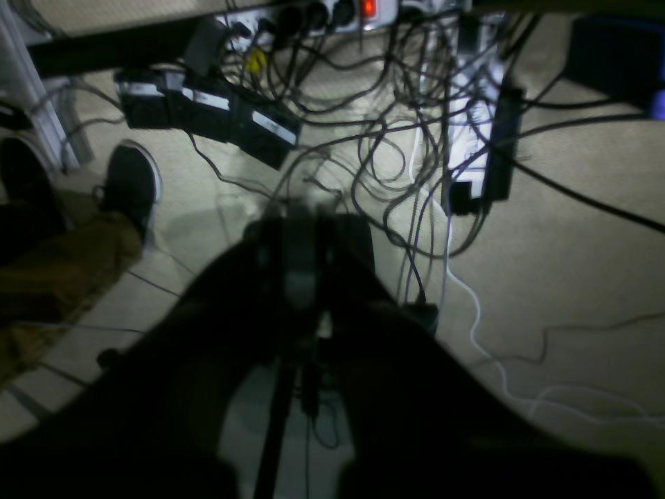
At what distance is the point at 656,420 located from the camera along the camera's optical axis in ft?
3.066

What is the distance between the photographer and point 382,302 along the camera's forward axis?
82 millimetres

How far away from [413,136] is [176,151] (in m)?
0.441

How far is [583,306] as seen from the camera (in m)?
0.827

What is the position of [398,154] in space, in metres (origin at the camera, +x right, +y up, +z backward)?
(0.114, 0.168, -0.679)

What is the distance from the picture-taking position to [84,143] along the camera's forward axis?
0.708 meters

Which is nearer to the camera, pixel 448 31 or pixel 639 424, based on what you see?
pixel 448 31

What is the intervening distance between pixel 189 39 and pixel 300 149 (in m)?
0.253

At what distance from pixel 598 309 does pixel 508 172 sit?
0.378m

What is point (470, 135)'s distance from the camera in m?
0.650

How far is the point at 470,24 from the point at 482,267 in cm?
45.0

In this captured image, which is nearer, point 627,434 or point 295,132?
point 295,132

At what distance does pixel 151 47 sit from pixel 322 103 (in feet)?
0.986

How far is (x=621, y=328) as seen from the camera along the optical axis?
2.754ft

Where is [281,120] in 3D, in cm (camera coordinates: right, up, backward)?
(-9.0, 22.3, -64.6)

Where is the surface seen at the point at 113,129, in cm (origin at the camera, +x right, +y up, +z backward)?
(-42.3, 23.2, -69.1)

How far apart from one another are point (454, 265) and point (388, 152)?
0.286 meters

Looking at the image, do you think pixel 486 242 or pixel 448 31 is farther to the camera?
pixel 486 242

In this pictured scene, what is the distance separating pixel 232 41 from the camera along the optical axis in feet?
1.902

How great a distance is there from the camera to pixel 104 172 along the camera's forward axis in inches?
28.91

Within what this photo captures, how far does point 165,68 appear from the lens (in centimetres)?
62.2
